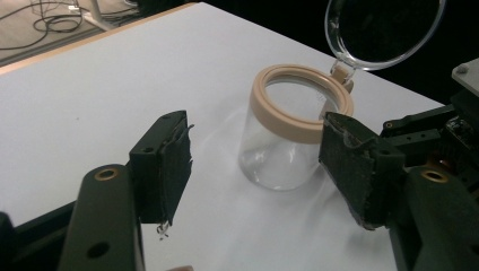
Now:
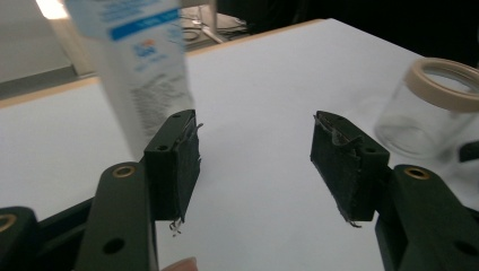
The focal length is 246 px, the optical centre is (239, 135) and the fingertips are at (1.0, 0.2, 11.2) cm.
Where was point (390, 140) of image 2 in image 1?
[257, 170]
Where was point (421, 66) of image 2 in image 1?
[267, 79]
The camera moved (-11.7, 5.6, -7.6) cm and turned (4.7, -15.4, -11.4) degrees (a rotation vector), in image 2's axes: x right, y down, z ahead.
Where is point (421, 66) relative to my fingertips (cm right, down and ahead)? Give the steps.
Match in image 1: (267, 79)
Lens distortion: small
Corrected for the turn = (267, 79) rotated by (-4.7, 15.4, 11.4) degrees = (346, 110)
Disparity in x = 346 − 421 = -75 px
Pixels from centre = 346 − 239 = 107 px
Depth = (focal length × move right − pixels from centre × move ahead) ÷ disparity = (246 × (-11.7) − 107 × (-7.6)) ÷ (-75) = (-2878.2 − (-813.2)) ÷ (-75) = -2065 ÷ (-75) = 27.5 cm
Right of the camera ≈ 20.6 cm
Down from the camera ≈ -7.9 cm
Offset = (right, down, depth) − fingertips = (20.6, -7.9, 27.5) − (1.0, 0.2, 11.2) = (19.6, -8.1, 16.3) cm
Between the fingers? no
